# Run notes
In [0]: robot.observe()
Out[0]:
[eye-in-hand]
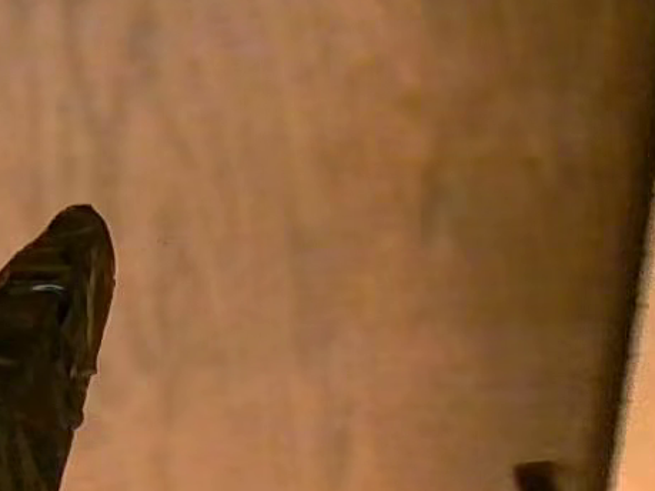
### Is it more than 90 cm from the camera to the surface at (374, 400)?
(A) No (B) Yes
A

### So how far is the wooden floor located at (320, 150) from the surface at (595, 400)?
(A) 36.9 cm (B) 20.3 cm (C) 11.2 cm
B

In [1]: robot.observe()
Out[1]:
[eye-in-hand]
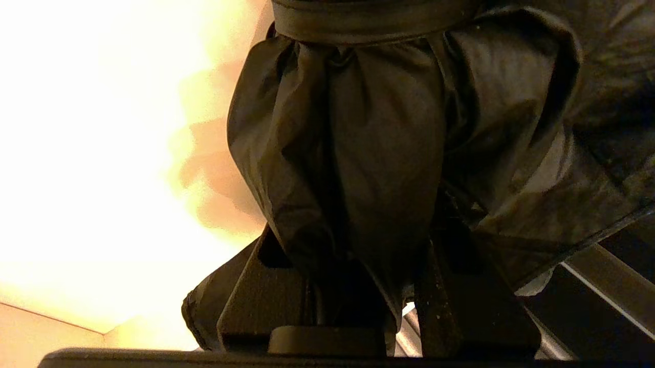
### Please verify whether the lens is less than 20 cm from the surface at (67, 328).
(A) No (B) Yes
A

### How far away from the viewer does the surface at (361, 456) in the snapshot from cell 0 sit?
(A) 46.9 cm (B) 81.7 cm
A

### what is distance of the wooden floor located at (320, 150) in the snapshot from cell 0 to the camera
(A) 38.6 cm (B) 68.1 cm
A

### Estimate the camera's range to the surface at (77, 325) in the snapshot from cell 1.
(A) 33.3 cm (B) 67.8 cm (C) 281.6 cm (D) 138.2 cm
A

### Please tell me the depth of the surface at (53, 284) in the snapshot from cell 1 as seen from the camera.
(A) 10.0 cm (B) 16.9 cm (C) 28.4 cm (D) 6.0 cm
C

